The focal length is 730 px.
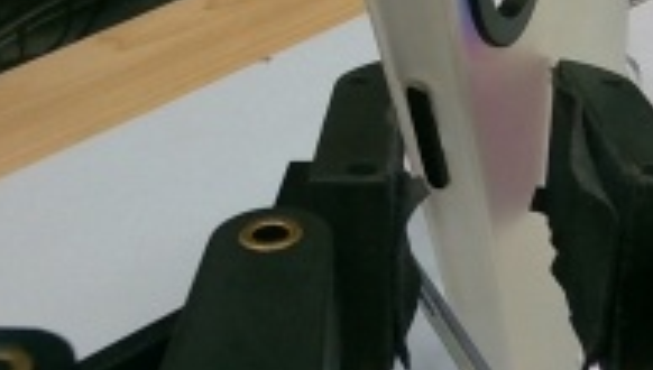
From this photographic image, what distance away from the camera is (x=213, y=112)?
0.899 ft

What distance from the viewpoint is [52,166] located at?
0.275 metres

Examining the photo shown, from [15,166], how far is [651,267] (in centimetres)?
27.7

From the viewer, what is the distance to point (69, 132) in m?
0.313

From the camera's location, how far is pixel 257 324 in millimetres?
66

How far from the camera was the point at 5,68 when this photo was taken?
5.226 ft

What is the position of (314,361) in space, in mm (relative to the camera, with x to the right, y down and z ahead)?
(-1, 14, 61)

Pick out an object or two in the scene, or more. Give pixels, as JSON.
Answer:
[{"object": "white phone case", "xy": [479, 5]}]

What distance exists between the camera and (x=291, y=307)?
67mm

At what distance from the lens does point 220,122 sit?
10.61 inches

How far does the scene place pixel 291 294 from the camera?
69 mm

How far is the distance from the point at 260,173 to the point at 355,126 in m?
0.154

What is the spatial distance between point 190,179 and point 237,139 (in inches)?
0.85

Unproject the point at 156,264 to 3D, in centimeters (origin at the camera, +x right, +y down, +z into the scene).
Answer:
(-5.1, 2.4, 23.4)

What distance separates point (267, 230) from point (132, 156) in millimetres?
199
